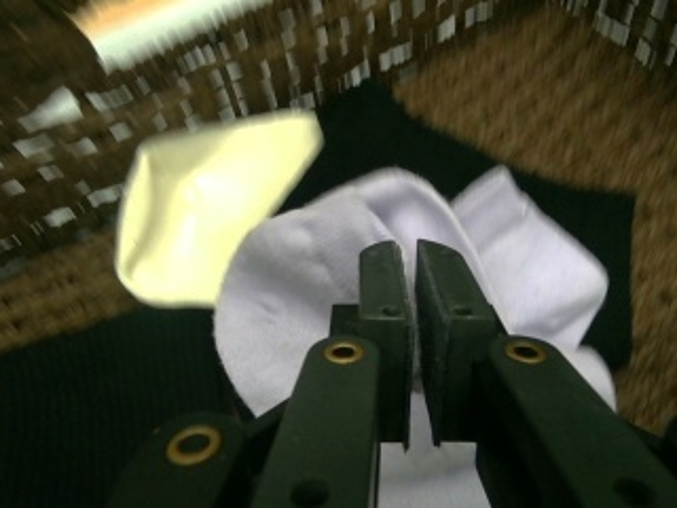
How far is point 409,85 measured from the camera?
0.224m

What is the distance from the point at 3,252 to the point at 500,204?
0.198 meters

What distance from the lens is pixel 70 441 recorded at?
0.521 ft

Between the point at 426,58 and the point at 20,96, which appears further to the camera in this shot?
the point at 426,58

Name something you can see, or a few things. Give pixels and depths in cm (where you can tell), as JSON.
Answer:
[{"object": "black cloth", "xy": [66, 403], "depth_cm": 16.3}, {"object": "white cloth", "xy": [301, 263]}]

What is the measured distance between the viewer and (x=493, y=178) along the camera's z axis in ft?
0.487

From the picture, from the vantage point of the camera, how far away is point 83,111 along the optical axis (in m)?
0.161

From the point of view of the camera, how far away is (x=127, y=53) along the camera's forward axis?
0.156 metres

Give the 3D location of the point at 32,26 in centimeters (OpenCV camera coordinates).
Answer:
(-8.8, -6.6, 13.6)

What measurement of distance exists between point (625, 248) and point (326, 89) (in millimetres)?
144

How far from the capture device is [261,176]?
0.188 meters

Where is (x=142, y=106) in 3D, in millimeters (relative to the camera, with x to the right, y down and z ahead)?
(-71, -54, 170)

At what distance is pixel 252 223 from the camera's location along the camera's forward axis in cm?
18.2

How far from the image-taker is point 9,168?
16.3 cm

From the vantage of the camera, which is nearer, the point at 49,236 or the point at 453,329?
the point at 453,329

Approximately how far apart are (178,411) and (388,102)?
12.9cm

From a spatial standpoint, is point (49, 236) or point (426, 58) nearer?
point (49, 236)

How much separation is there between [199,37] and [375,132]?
0.071m
